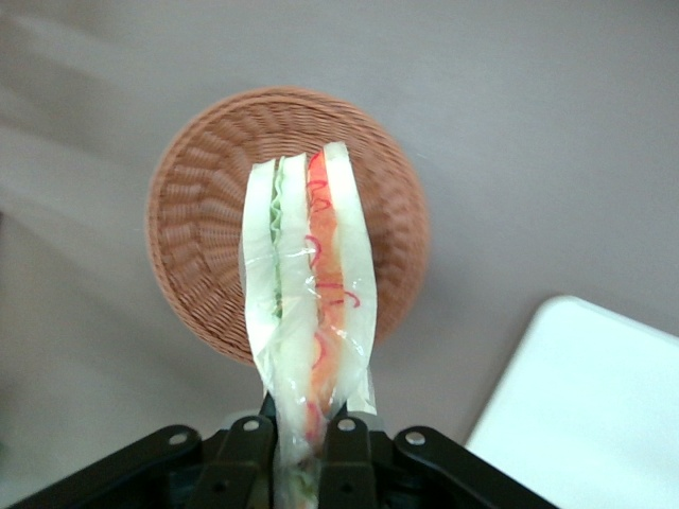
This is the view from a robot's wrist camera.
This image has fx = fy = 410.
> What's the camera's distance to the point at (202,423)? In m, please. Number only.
0.540
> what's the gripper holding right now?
a sandwich in clear plastic wrap
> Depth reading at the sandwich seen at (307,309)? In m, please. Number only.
0.138
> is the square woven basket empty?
the woven basket is actually round, not square.
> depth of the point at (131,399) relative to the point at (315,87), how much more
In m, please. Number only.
0.105
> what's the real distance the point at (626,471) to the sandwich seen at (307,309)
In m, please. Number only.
0.549
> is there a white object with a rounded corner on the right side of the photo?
yes, there's a flat-looking white one at the lower right.
